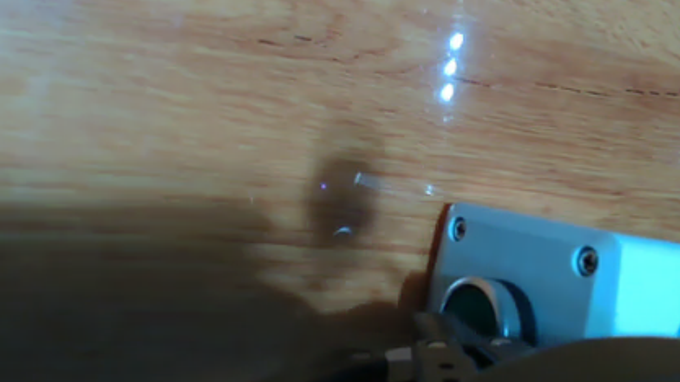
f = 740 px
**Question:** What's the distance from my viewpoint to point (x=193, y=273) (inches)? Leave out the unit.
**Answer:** 8.7

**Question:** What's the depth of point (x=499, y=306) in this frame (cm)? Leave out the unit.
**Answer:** 20.6

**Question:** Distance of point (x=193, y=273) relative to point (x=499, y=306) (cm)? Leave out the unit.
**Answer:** 9.0

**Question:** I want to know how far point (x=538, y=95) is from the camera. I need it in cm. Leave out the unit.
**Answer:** 27.4

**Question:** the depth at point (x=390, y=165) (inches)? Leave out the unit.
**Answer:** 9.8

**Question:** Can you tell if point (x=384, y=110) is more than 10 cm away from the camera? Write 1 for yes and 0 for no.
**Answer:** 1

